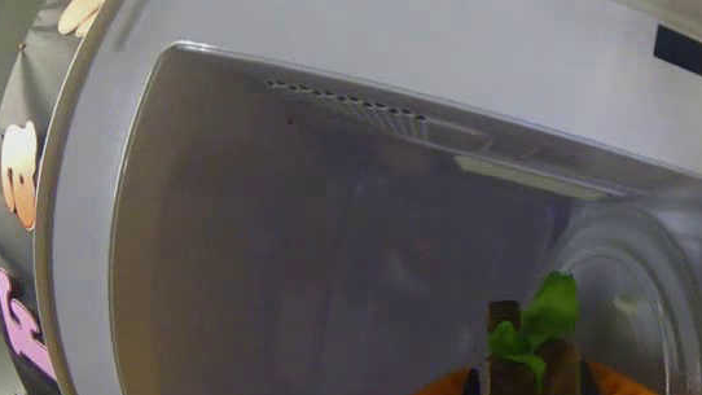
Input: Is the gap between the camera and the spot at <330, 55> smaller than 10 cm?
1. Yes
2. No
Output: 1
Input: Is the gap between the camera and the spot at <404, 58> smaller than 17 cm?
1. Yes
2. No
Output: 1
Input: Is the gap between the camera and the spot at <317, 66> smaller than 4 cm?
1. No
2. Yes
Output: 1
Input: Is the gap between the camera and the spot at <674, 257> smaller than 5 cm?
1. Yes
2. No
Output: 2
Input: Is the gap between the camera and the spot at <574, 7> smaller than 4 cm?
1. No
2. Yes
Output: 1
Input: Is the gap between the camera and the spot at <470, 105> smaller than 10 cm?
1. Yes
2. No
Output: 1
